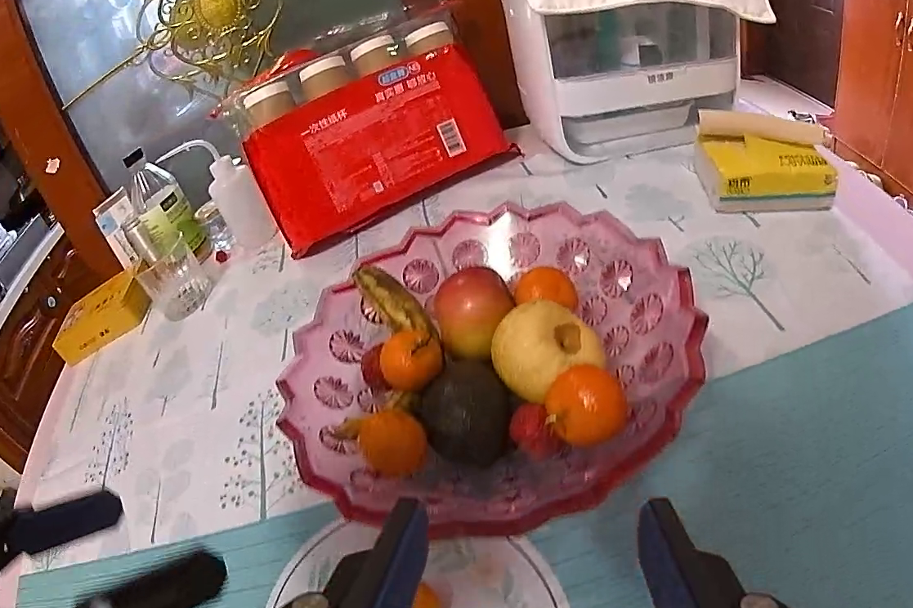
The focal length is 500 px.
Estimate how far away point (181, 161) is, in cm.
51.5
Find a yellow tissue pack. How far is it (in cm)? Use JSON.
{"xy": [764, 172], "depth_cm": 41.3}
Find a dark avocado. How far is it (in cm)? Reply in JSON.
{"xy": [466, 422], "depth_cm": 28.5}
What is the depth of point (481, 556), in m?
0.28
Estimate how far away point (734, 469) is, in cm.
29.2
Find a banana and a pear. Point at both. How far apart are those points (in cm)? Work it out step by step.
Banana: pixel (392, 299), depth: about 35.0 cm
Pear: pixel (543, 344), depth: about 29.2 cm
Difference in the image plane: about 11.4 cm
Depth difference = 35.0 - 29.2 = 5.8 cm
Straight-line distance = sqrt(difference in the image plane^2 + depth difference^2) = sqrt(11.4^2 + 5.8^2) = 12.8 cm
